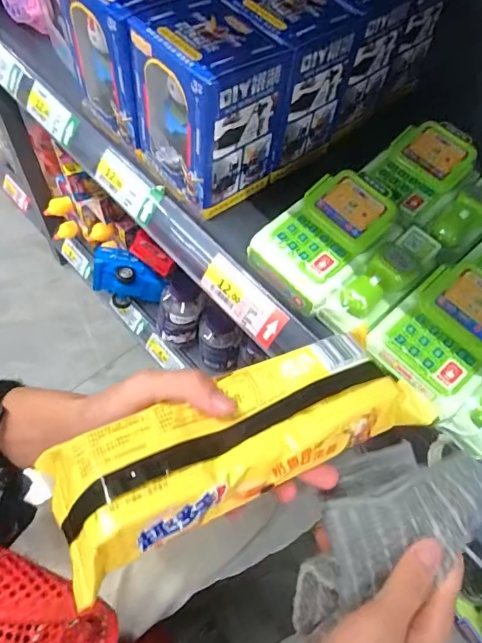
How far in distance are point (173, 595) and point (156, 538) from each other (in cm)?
20.4

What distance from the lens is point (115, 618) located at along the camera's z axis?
375 millimetres

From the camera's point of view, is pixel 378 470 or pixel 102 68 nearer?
pixel 378 470

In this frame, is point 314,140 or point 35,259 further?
point 35,259

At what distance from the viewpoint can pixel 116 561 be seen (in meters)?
0.234

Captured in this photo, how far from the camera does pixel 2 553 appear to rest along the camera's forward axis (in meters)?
0.346

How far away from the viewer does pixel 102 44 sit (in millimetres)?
418

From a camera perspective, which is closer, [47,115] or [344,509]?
[344,509]

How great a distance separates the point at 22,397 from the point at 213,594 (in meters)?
0.580

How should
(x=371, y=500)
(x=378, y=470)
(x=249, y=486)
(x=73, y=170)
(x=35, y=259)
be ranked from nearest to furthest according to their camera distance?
(x=249, y=486), (x=371, y=500), (x=378, y=470), (x=73, y=170), (x=35, y=259)

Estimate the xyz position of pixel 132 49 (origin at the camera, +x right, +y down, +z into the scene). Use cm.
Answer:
(-8.9, -22.4, 38.5)

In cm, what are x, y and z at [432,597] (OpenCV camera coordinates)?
(11.0, 15.8, 26.7)

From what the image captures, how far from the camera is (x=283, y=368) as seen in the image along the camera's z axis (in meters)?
0.290

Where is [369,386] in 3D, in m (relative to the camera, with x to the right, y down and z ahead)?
(0.078, 0.040, 0.285)

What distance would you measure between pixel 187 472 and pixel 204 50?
0.300 m

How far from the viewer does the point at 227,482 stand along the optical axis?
0.245 metres

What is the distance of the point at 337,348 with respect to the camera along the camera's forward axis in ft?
1.009

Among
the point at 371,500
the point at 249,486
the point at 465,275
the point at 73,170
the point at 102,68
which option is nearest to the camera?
the point at 249,486

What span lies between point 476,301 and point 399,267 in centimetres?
6.3

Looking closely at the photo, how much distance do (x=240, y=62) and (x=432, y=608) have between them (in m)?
0.383

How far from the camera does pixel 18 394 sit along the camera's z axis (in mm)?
310

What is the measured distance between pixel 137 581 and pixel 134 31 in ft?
1.443

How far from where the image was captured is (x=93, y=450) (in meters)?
0.245
